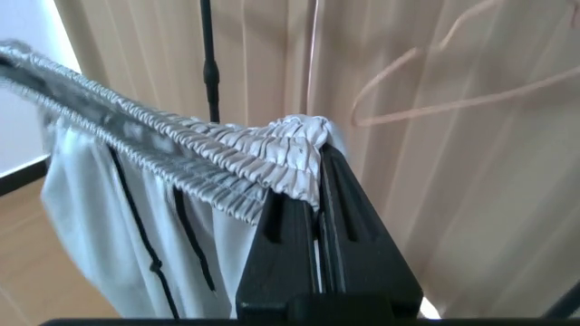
- distance camera the point at column 478, row 130
(Unit: inches) Round it. Reply in plain English.
- From the lens, the point at column 478, row 130 is about 26 in away.
- Please tell me the depth of the point at column 140, row 46 as seen from the camera. (Unit: inches) Round it. Reply in plain English.
- Seen from the camera, the point at column 140, row 46 lies at a depth of 37 in.
- Find out if the point at column 401, row 128 is farther than 10 in from the camera
- yes
- Identify whichever of the point at column 494, row 75 and the point at column 116, row 65 lies farther from the camera. Reply in plain English.
- Comparing how far the point at column 494, row 75 and the point at column 116, row 65 are from the camera, the farther is the point at column 116, row 65.
- Depth check: is the point at column 501, row 20 in front of the point at column 155, row 71 from the camera's point of view?
- yes
